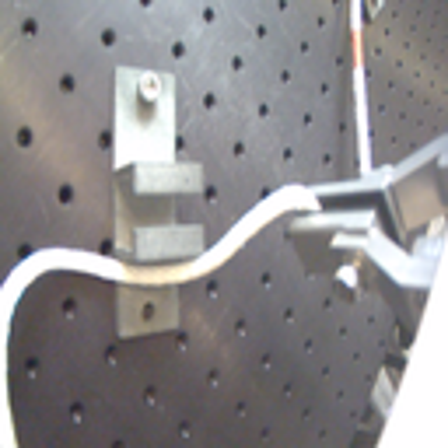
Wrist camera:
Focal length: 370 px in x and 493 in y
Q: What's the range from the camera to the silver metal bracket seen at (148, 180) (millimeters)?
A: 132mm.
